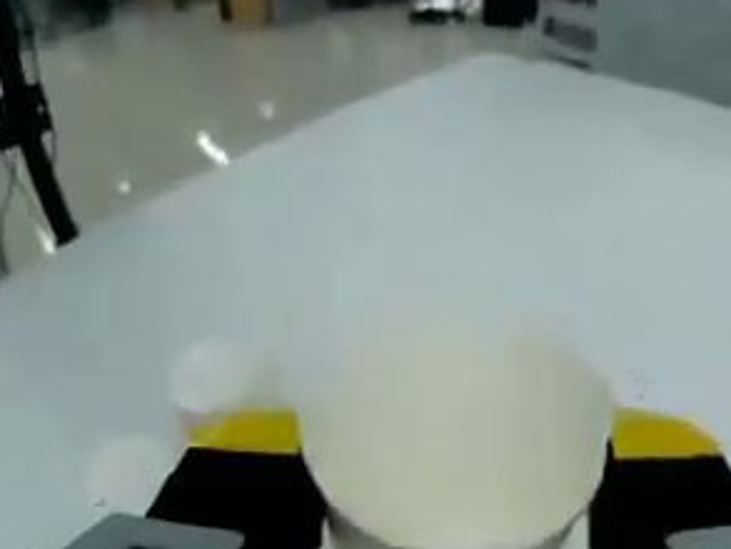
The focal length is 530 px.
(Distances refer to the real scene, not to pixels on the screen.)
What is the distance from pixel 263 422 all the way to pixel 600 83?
0.840m

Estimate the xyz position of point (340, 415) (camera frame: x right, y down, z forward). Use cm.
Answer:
(-0.5, 2.6, 9.4)

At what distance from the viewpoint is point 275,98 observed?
3.267m

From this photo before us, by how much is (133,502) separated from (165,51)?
5055mm

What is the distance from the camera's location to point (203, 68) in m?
4.047

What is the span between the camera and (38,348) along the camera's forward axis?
1.346ft

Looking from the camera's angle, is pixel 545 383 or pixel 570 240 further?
pixel 570 240

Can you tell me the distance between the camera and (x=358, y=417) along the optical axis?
3.67 inches

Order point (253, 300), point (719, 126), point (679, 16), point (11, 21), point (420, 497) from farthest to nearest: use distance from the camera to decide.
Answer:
1. point (679, 16)
2. point (719, 126)
3. point (11, 21)
4. point (253, 300)
5. point (420, 497)

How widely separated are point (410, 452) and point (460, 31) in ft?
14.764

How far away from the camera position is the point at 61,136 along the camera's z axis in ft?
10.812

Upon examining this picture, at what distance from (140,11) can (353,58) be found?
3.119 meters

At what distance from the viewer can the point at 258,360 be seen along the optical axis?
0.905 feet

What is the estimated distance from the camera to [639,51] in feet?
2.421

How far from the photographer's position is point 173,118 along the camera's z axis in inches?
128.42

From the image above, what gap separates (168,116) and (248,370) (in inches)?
136.37

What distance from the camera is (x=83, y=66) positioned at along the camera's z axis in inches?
169.81

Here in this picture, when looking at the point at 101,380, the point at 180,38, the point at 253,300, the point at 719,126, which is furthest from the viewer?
the point at 180,38

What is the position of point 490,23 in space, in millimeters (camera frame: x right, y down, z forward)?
(1009, -2069, 3939)

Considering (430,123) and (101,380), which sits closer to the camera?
(101,380)

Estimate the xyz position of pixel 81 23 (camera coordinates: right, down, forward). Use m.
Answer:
(-3.360, -2.600, 4.889)

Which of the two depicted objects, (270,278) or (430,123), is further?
(430,123)

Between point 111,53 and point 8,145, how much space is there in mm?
4863
